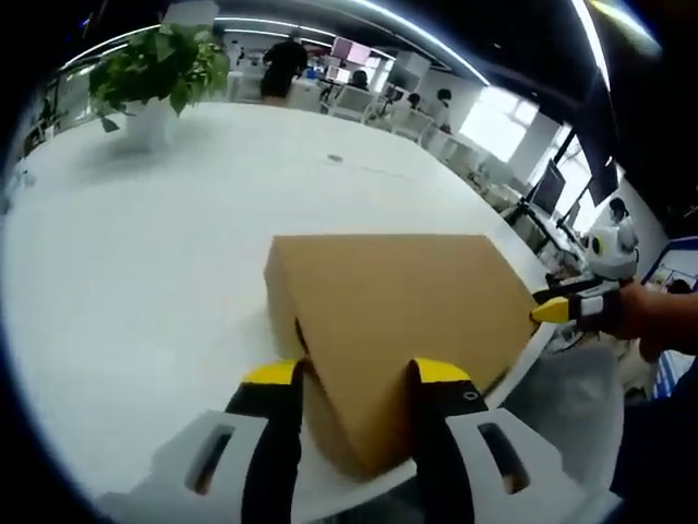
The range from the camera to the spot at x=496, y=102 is 3.67 meters.
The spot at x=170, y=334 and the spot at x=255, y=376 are 0.14 meters apart.
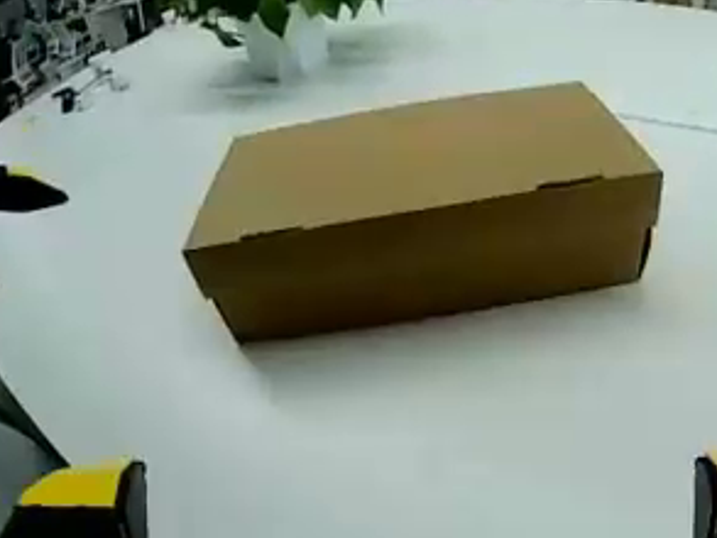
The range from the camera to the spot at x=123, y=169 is 0.69 meters.
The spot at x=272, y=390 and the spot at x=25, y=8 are 7.30 meters apart.
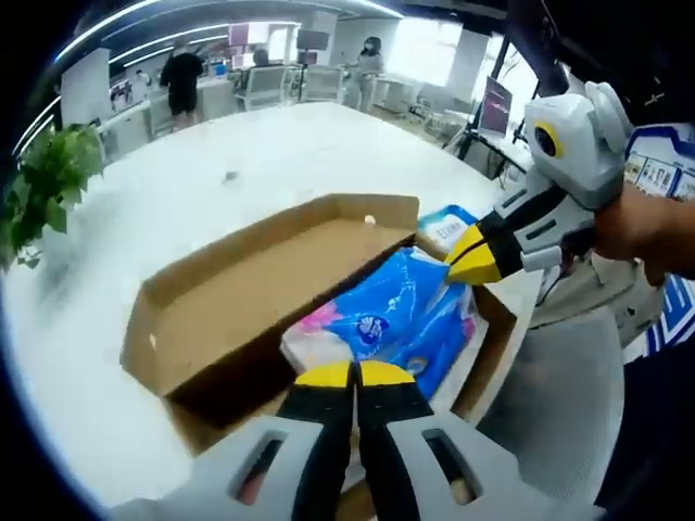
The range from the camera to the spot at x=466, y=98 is 3.29 meters.
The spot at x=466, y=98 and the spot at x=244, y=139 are 4.65 meters apart.
